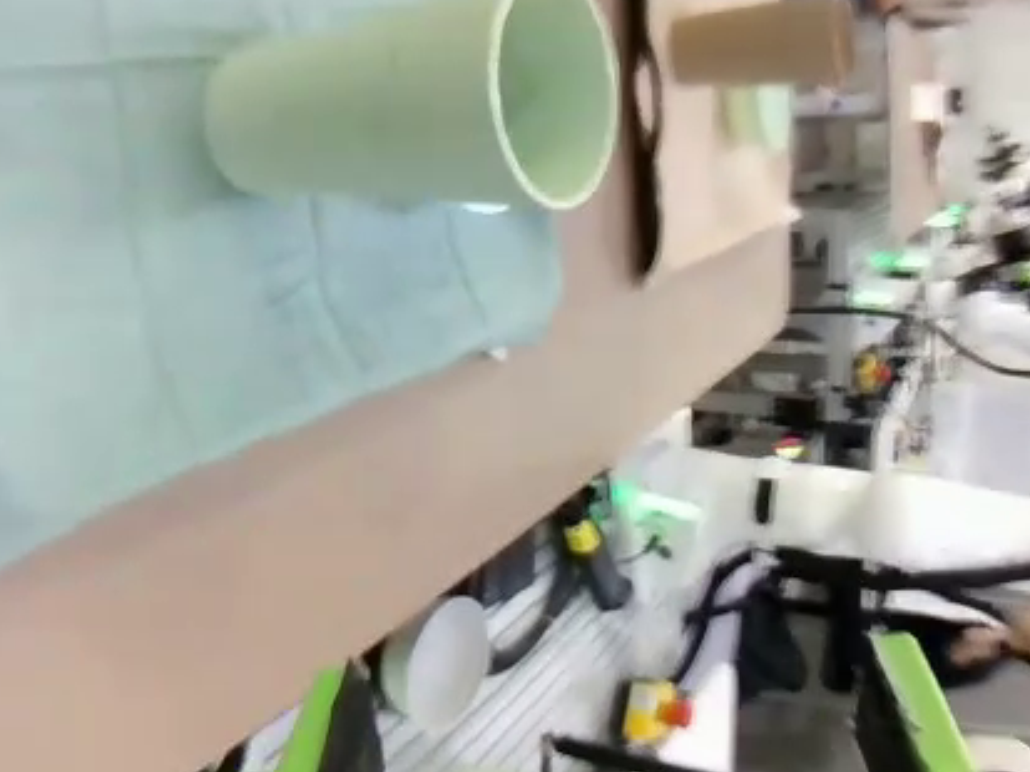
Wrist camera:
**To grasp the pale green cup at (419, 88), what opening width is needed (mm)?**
Maybe 71 mm.

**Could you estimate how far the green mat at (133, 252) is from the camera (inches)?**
About 13.2 in.

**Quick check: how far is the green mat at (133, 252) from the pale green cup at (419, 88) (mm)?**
Looks like 141 mm.

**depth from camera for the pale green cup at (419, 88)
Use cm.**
It's roughly 28.7 cm from the lens.

